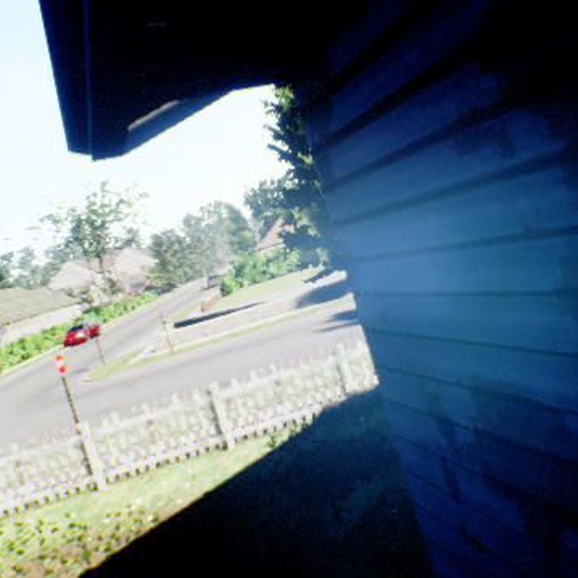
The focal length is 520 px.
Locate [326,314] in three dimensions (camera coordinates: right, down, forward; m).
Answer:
(1.64, 1.03, 22.05)

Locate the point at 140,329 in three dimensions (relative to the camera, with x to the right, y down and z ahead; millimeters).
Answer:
(-11686, 3045, 42075)

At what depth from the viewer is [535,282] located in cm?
186

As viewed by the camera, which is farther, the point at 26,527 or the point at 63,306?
the point at 63,306

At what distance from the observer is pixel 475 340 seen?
2292mm

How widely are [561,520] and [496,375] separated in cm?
63

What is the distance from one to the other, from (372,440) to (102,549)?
4245 millimetres

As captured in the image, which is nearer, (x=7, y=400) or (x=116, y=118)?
(x=116, y=118)

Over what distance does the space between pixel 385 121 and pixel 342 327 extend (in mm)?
16025

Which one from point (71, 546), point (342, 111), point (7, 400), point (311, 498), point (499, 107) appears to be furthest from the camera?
point (7, 400)

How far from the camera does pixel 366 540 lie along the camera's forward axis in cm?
597

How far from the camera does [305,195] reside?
25844 mm

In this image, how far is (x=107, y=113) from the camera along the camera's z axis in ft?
7.92

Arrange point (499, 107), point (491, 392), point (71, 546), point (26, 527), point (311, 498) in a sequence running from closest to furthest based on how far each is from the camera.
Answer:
point (499, 107) → point (491, 392) → point (311, 498) → point (71, 546) → point (26, 527)

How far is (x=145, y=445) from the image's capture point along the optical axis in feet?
33.3

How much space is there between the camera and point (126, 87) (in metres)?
2.15

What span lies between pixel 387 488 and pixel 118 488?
215 inches

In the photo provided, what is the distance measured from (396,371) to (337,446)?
19.1 ft

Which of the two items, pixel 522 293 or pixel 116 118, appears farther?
pixel 116 118

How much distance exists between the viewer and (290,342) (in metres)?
18.5

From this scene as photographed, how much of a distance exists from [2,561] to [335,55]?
922 cm

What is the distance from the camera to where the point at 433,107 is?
6.72 feet

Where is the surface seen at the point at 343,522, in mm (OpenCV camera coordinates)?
(688, 2816, 6496)
